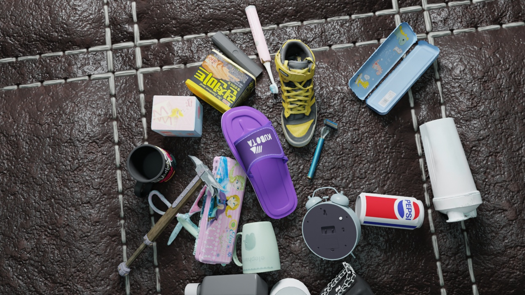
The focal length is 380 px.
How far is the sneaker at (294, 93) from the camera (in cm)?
83.7
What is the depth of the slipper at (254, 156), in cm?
80.6
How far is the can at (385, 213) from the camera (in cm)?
82.9
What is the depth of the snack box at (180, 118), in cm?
85.2
